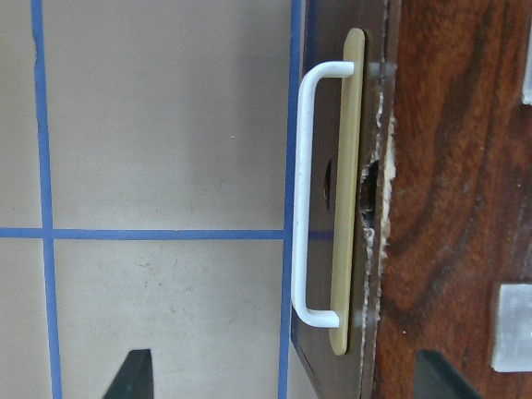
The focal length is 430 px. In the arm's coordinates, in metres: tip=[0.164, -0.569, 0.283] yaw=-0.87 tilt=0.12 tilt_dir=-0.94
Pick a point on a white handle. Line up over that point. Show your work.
White handle: at (330, 69)
Where the gripper would land: (228, 199)
Error right in the picture ≈ 0.054 m
Error up in the picture ≈ 0.105 m
Picture right, in the arm's axes = (cos(yaw), sin(yaw)) = (cos(-0.87), sin(-0.87)) = (0.645, -0.764)
Picture up, in the arm's axes = (-sin(yaw), cos(yaw)) = (0.764, 0.645)
Move = error right * picture right + error up * picture up = 0.054 * (0.645, -0.764) + 0.105 * (0.764, 0.645) = (0.115, 0.026) m
Target = tip + move = (0.164, -0.569) + (0.115, 0.026) = (0.279, -0.543) m
Distance to move = sqrt(0.115^2 + 0.026^2) = 0.118 m
Lined up already (within 0.02 m)? 0.118 >= 0.02, so no
